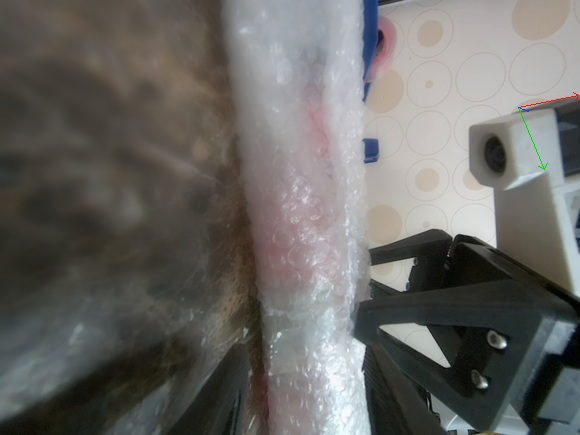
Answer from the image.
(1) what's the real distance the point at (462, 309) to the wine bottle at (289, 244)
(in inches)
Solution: Around 3.2 inches
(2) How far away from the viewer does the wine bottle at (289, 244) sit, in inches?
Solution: Around 4.3 inches
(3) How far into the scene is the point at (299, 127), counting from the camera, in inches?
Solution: Around 4.2 inches
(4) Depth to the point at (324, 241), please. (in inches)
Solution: Around 4.4 inches
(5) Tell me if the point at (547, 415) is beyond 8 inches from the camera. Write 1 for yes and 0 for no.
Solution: 0
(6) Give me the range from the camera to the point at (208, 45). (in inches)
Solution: Around 3.8 inches
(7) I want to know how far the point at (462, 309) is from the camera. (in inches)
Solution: Around 4.1 inches
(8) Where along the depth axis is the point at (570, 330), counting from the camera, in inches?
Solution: Around 3.6 inches
